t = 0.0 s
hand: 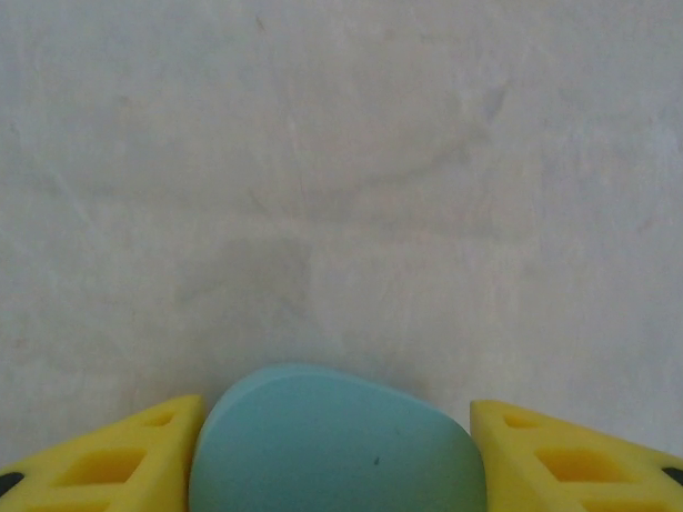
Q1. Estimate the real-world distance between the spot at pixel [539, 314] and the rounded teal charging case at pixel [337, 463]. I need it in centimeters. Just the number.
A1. 7.2

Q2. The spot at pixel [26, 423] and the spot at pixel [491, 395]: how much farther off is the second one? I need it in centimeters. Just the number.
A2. 2.2

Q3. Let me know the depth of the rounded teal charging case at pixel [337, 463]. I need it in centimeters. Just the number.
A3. 7.2

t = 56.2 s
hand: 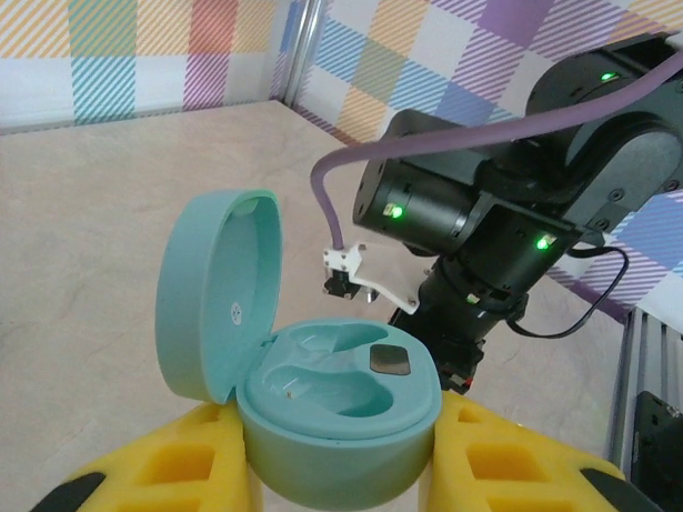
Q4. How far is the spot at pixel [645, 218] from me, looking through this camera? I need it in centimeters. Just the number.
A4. 63.9

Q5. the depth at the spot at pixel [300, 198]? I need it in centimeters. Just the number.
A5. 60.0

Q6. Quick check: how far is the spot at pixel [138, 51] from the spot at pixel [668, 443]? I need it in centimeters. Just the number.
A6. 76.9

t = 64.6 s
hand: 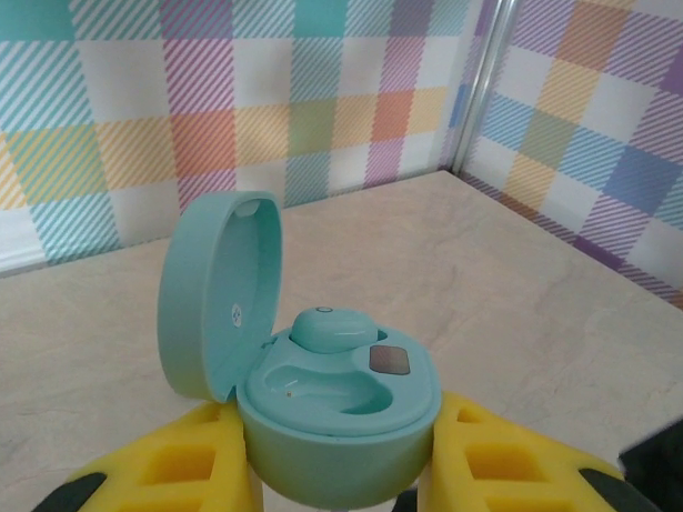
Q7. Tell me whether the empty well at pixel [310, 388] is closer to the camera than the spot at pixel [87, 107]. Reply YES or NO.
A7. YES

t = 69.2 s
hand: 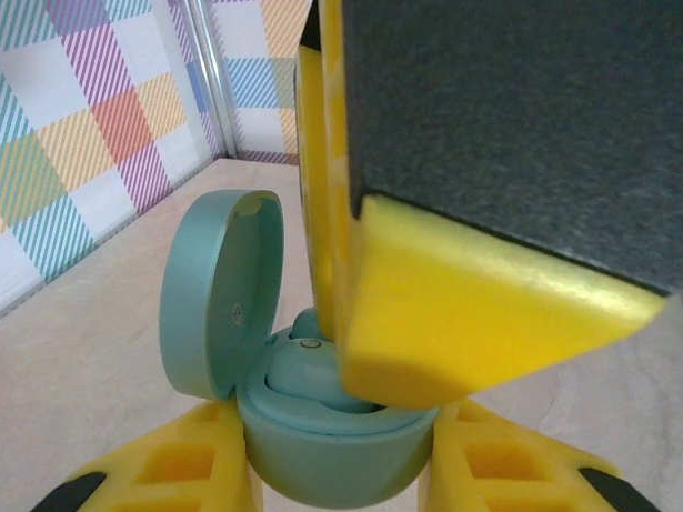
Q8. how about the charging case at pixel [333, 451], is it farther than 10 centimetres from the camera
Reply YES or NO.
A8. NO

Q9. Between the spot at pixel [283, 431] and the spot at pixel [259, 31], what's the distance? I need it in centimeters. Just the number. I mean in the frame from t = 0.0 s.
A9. 9.0

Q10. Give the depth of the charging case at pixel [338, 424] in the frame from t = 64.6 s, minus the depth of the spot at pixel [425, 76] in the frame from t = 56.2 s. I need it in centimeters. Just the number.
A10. -68.0

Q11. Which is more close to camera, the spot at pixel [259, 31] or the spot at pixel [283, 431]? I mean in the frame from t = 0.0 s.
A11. spot at pixel [283, 431]

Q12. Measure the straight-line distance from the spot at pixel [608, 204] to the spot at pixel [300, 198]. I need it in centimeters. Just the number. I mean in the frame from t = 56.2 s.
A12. 43.5

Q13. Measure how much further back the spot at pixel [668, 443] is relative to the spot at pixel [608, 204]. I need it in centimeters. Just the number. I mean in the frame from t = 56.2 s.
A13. 20.9

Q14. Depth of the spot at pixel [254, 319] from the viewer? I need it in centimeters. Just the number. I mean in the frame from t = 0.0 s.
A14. 10.1

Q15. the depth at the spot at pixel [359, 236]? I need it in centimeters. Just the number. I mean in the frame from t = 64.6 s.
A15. 68.0

